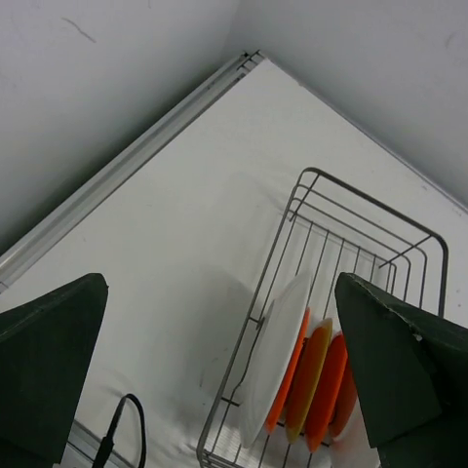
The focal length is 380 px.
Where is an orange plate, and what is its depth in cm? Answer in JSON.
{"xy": [312, 361], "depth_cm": 41.0}
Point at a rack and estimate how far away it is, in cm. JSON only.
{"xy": [335, 229], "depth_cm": 63.9}
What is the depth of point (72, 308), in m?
0.119
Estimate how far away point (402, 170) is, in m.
0.749
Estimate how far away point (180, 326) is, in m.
0.502
